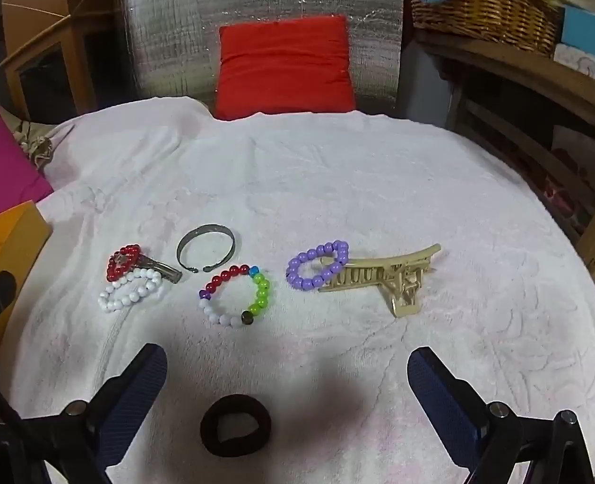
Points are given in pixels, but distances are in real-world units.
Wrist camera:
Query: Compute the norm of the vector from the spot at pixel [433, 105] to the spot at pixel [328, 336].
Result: around 107.4 cm
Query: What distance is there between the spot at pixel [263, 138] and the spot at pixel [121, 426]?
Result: around 54.9 cm
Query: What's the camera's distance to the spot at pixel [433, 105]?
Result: around 95.0 cm
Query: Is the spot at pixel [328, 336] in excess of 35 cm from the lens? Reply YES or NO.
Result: NO
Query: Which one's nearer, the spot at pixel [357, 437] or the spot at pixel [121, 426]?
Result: the spot at pixel [121, 426]
